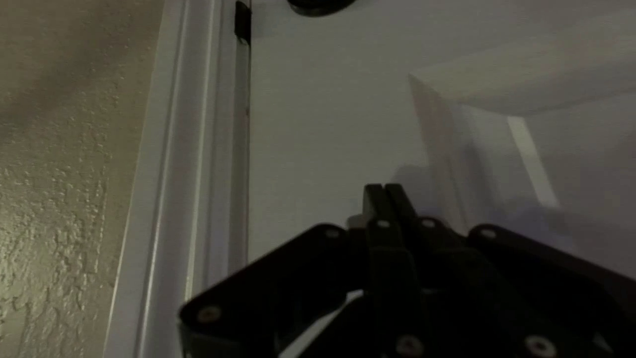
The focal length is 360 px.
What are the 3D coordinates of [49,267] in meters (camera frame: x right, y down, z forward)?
(-0.175, 0.057, 0.236)

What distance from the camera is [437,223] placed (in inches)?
5.05

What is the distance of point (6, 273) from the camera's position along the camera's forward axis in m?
0.243

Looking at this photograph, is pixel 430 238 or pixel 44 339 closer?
pixel 430 238

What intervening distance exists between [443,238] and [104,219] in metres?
0.220

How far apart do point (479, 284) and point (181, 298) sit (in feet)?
0.527

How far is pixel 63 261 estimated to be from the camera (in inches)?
9.27

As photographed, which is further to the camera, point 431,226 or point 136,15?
point 136,15

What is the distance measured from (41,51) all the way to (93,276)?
0.751 feet

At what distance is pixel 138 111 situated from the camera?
27.2cm

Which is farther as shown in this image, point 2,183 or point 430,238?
point 2,183

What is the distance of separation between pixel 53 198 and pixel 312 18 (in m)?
0.227

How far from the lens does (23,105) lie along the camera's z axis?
0.997ft

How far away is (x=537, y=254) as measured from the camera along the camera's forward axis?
0.109 metres

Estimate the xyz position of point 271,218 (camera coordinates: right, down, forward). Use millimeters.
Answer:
(-29, 23, 218)

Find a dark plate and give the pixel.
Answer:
(242, 20)

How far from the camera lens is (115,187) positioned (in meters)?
0.250

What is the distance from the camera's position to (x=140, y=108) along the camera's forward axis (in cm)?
27.3
